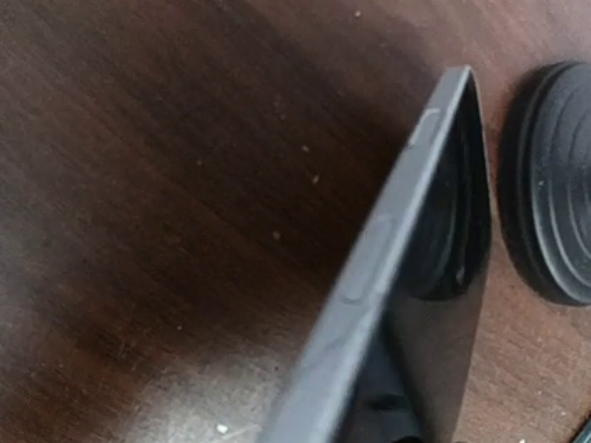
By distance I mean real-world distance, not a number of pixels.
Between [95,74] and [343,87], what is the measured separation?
2.86 inches

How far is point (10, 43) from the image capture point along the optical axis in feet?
0.336

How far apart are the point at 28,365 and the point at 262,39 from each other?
0.111 m

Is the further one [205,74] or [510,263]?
[510,263]

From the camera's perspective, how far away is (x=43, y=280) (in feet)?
0.360

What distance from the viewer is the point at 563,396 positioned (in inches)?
7.59

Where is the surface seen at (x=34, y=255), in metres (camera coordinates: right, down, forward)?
(-0.068, 0.008, 0.109)

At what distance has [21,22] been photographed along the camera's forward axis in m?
0.103

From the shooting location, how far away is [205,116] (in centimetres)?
12.4

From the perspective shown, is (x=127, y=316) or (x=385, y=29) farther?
(x=385, y=29)

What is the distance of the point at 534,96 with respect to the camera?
160 mm

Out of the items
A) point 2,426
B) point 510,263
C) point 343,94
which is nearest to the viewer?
point 2,426

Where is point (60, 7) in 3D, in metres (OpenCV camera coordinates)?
(-0.064, -0.056, 0.107)

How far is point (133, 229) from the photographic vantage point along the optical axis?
0.118 meters

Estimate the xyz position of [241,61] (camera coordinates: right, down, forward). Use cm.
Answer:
(-1.6, -4.5, 12.7)

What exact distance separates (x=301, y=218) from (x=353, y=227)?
0.057ft

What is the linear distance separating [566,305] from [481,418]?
6.7 centimetres

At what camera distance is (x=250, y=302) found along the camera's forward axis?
0.131 meters

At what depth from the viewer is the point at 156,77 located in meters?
0.118

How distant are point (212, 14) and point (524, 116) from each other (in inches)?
4.62

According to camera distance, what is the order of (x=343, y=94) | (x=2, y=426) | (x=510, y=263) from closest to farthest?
1. (x=2, y=426)
2. (x=343, y=94)
3. (x=510, y=263)

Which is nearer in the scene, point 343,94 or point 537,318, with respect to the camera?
point 343,94

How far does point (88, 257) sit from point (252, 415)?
0.216 feet
